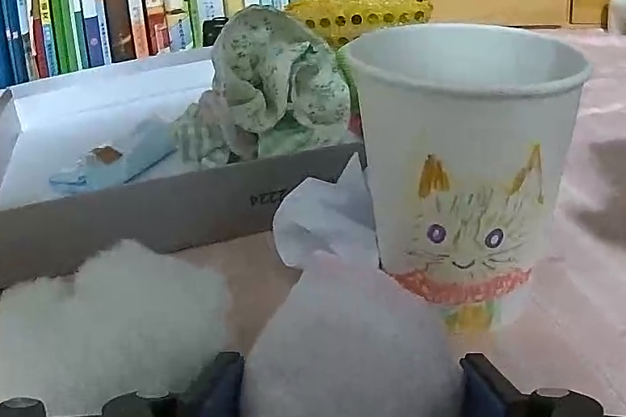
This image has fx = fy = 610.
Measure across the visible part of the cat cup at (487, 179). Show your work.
Physical size ≈ 6.1 cm
Edge pixels: (364, 149), (557, 197)
Size in pixels = √((557 - 364)² + (197 - 149)²) = 199 px
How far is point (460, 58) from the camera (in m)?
0.21
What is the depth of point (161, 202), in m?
0.23
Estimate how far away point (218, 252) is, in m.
0.24
